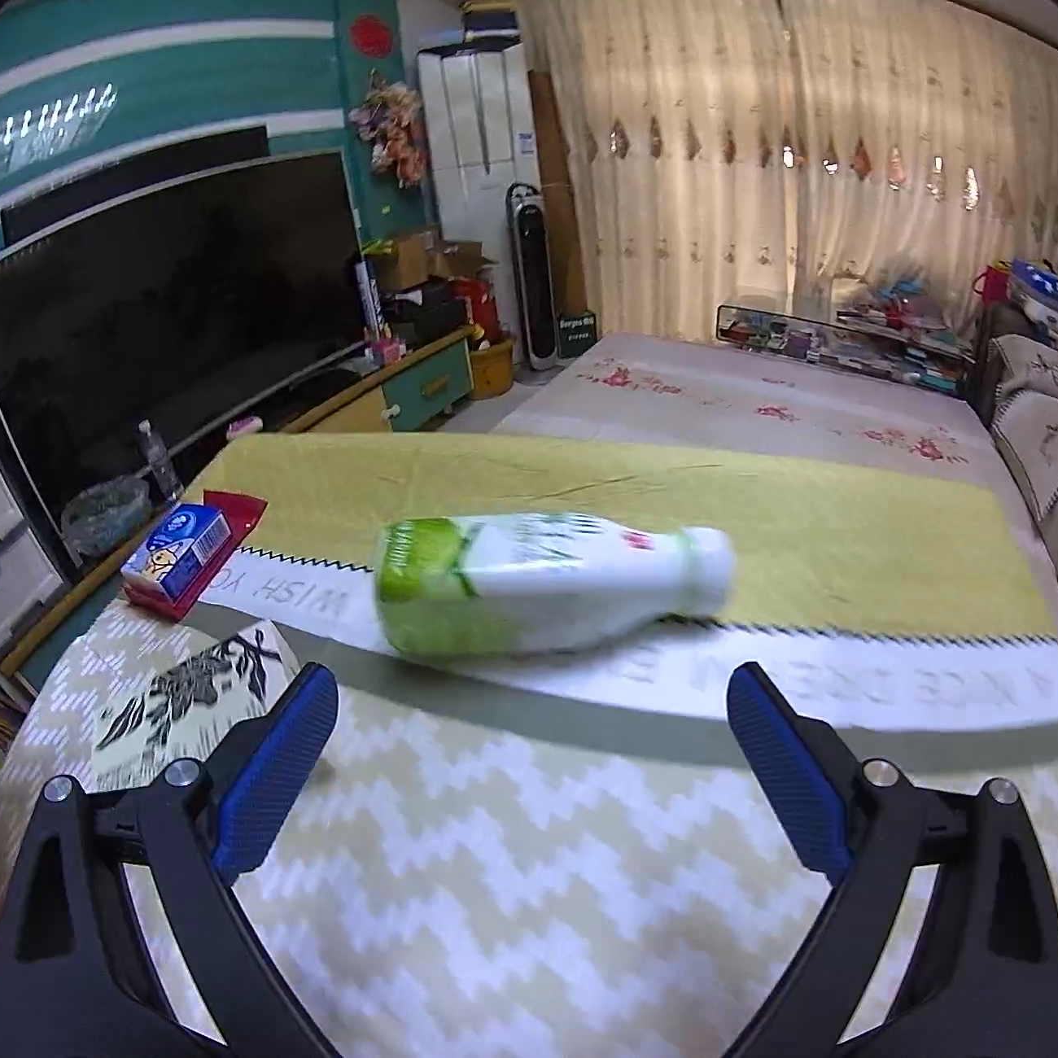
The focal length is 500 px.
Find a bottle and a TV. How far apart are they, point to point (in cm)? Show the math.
Bottle: pixel (497, 582), depth ≈ 19.6 cm
TV: pixel (185, 299), depth ≈ 119.4 cm
Difference across the image ≈ 133.8 cm
Depth difference = 119.4 − 19.6 = 99.8 cm
Distance = √(difference across the image² + depth difference²) = √(133.8² + 99.8²) = 166.9 cm
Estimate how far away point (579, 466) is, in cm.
30.5
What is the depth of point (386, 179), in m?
1.87
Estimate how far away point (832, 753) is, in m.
0.07
